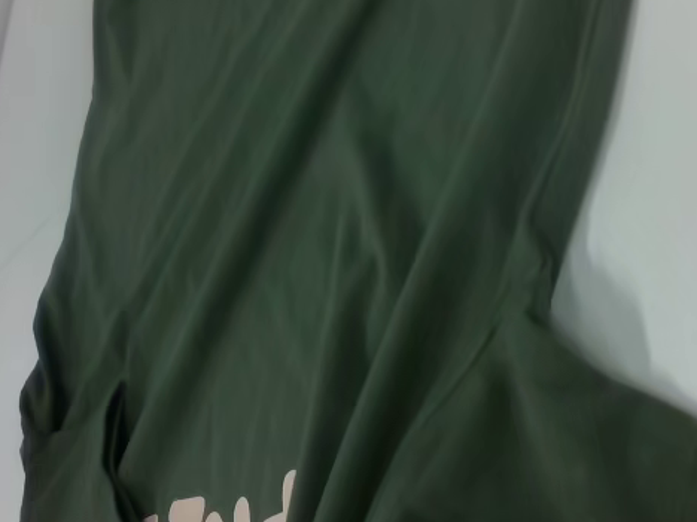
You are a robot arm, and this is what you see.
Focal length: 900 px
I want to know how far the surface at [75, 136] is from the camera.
764 mm
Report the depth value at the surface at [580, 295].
275 mm
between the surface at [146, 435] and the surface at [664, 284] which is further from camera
the surface at [146, 435]
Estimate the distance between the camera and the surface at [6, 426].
686 mm
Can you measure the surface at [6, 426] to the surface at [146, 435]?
278 mm
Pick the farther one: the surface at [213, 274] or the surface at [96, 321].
the surface at [96, 321]
